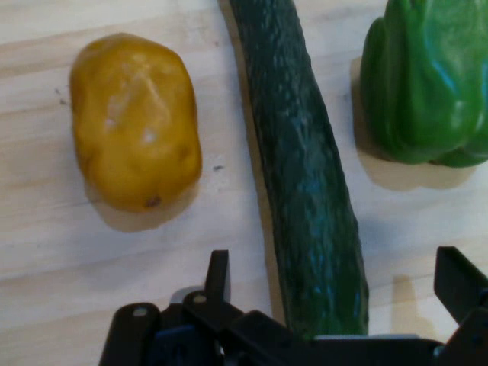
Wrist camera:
The length of the smooth ochre potato is about 8.6 cm.
Along the camera's viewing axis, the smooth ochre potato is 20.0 cm out.
The real width of the smooth ochre potato is roughly 5.5 cm.
